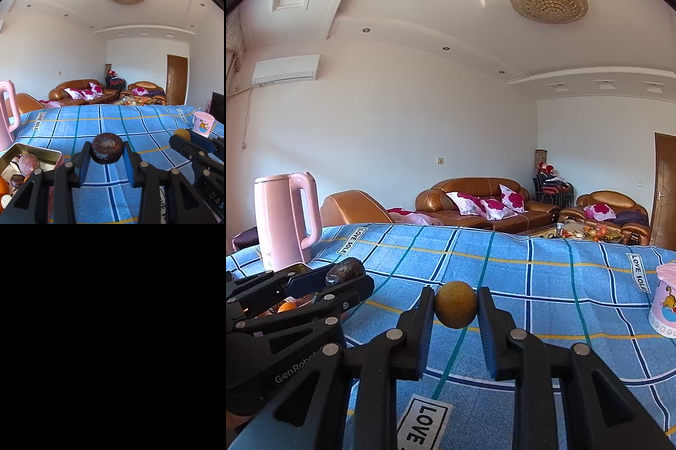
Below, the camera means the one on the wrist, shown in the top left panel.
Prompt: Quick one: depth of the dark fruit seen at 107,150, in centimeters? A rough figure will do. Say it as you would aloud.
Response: ten centimetres

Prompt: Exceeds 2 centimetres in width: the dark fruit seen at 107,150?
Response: yes

